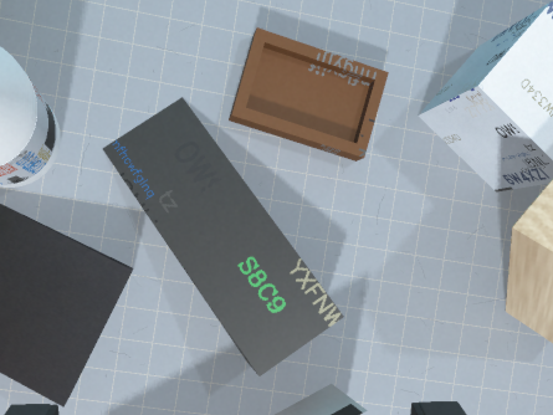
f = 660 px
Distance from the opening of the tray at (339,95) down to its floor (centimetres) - 0.8 centimeters
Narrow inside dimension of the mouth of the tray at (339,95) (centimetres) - 3.4 centimeters
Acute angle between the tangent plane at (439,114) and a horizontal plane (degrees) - 90 degrees
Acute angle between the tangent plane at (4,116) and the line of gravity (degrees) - 28 degrees
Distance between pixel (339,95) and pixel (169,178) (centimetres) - 10.0 centimeters
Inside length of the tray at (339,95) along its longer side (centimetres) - 6.0 centimeters
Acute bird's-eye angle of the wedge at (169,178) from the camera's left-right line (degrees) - 56 degrees
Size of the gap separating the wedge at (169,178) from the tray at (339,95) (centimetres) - 1.3 centimeters
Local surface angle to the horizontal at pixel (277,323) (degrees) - 17 degrees
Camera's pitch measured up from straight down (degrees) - 11 degrees
